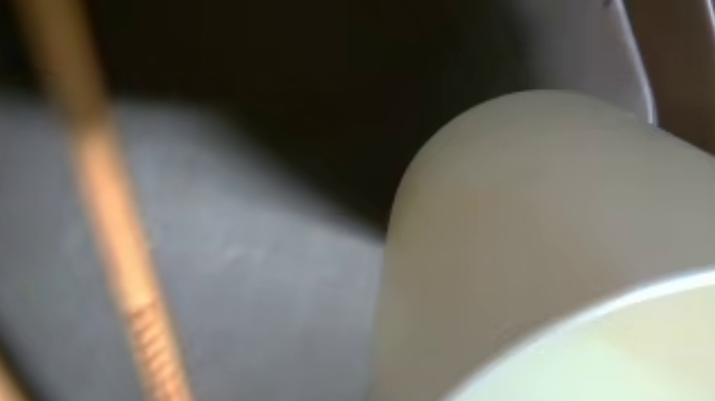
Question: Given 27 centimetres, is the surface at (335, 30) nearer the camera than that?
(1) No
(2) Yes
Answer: 2

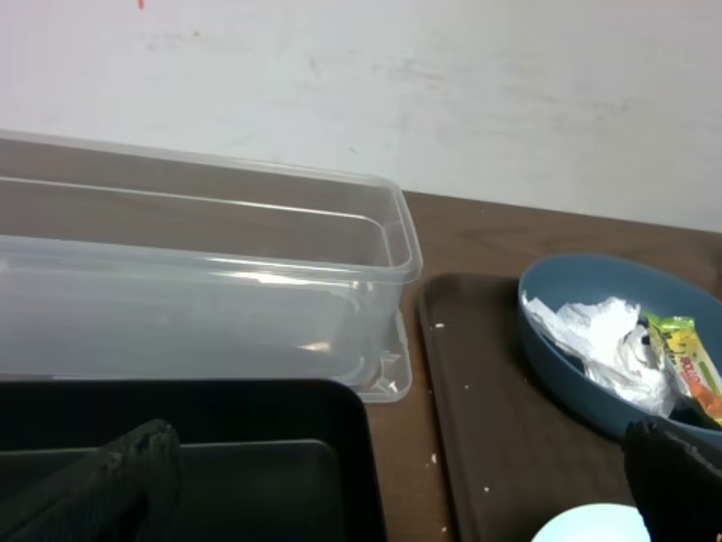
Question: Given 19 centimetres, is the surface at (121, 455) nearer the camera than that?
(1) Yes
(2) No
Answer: 1

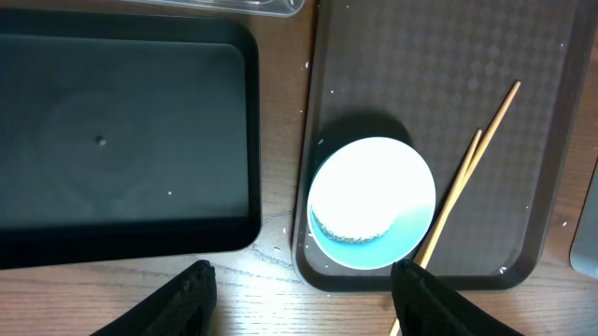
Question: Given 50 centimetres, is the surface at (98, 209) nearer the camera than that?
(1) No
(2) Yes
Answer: 2

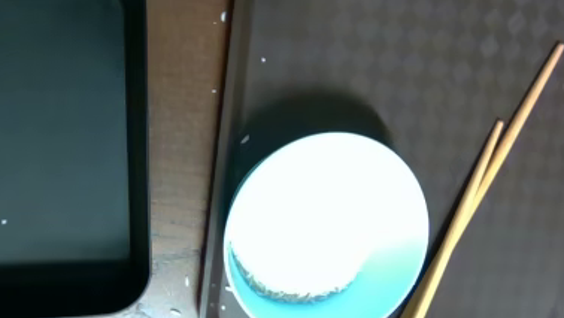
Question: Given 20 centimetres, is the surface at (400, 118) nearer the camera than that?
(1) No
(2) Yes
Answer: 1

